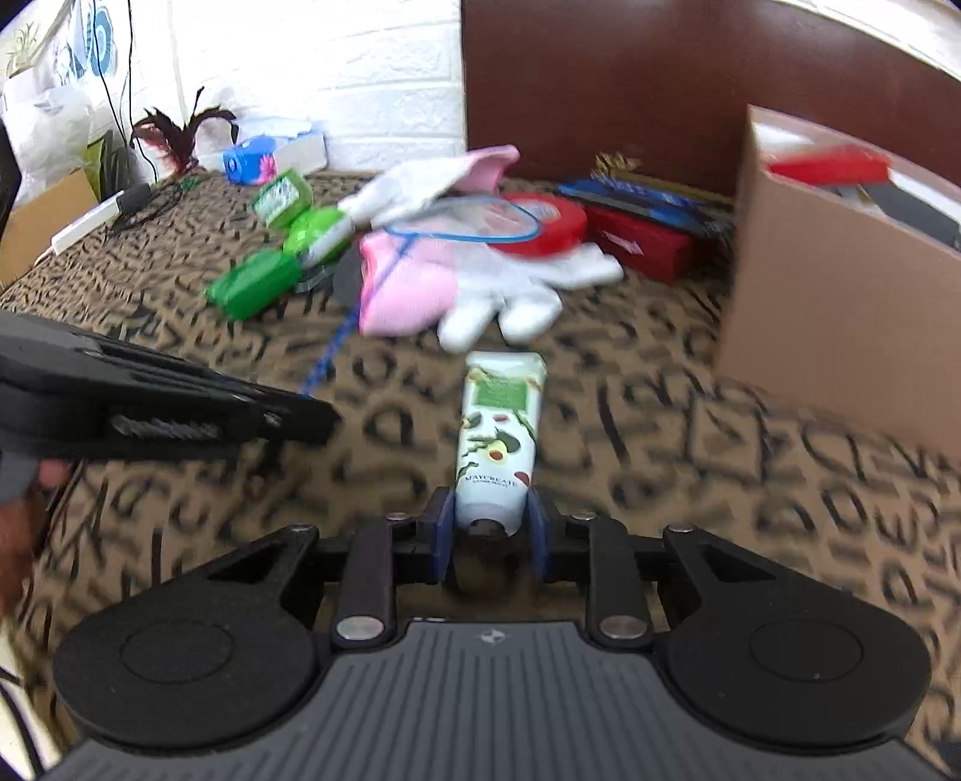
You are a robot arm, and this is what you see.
breadth of the hand-cream tube	3 cm
distance from the cardboard box near 842,318 to the hand-cream tube near 505,383	17 cm
